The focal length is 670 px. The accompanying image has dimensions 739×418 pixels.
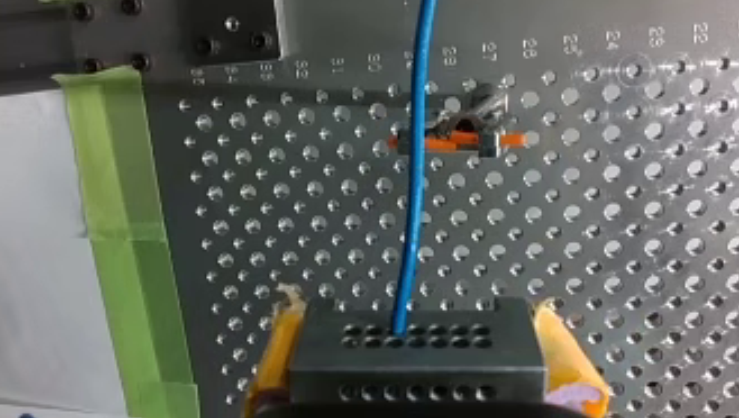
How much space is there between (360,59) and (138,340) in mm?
224

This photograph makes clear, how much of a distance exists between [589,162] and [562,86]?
4.1cm

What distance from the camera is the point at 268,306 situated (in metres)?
0.40

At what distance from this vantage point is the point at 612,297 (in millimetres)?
354

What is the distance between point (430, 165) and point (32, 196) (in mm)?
244

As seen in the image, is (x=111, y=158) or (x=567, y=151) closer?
(x=567, y=151)

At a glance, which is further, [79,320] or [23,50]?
[79,320]

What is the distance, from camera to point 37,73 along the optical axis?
40.5 cm

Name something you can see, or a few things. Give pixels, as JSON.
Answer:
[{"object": "grey perforated connector block", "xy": [416, 349]}]

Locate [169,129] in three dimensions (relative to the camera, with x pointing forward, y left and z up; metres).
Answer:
(0.392, 0.113, 0.045)

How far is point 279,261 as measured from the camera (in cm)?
39.4

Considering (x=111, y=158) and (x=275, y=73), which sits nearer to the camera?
(x=275, y=73)

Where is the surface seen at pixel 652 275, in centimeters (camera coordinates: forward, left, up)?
(34.8, -14.9, -3.5)

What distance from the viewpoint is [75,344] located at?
44.0 centimetres

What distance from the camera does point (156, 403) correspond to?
0.44m

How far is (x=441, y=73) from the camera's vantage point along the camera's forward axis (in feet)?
1.15

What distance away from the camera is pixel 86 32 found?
39.1 centimetres

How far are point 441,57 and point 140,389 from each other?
0.28 meters
